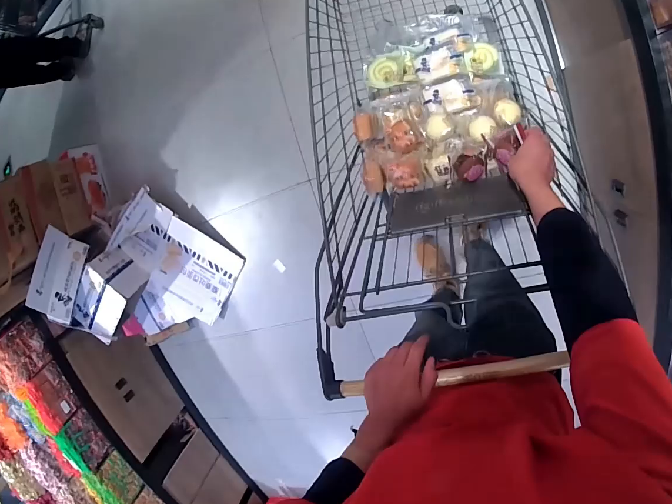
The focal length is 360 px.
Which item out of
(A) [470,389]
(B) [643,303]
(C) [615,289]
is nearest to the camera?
(C) [615,289]

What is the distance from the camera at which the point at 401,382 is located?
498 mm

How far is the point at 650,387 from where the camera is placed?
0.19 m

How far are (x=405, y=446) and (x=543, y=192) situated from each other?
15.95 inches

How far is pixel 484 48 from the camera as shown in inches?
28.45

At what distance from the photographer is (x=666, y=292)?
553 mm

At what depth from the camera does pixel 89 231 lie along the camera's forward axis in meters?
1.56

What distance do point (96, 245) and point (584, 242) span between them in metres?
1.97

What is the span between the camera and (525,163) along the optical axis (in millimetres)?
501

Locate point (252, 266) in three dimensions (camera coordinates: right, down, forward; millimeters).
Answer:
(-406, 62, 1736)

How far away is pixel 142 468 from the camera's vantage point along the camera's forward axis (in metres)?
1.81

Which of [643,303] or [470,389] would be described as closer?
[470,389]

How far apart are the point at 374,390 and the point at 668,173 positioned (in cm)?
70.4

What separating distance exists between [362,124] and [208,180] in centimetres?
112.1

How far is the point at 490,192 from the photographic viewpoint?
2.340ft

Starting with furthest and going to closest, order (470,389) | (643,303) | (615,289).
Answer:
(643,303), (470,389), (615,289)

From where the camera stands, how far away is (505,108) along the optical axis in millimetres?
686

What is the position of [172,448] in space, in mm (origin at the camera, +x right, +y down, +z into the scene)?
(-1189, 1251, 2030)

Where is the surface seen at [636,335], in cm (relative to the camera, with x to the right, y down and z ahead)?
(27.9, 7.3, 24.7)

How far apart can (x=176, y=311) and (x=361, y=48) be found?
1.63 m

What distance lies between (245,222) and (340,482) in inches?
54.92

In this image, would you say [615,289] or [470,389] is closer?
[615,289]
